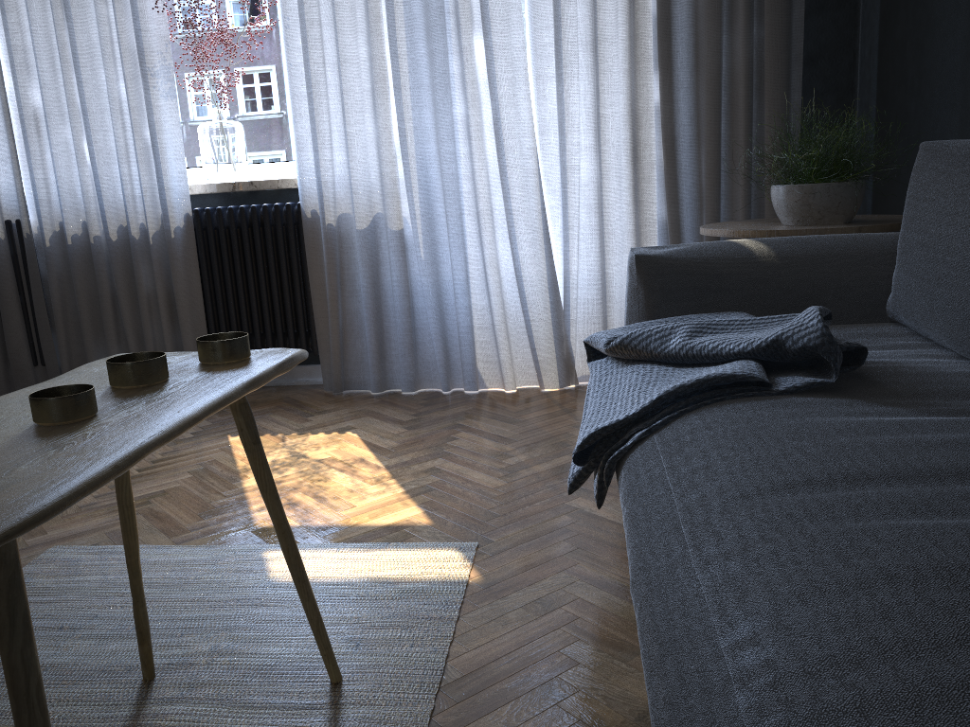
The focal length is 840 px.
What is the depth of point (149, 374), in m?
1.028
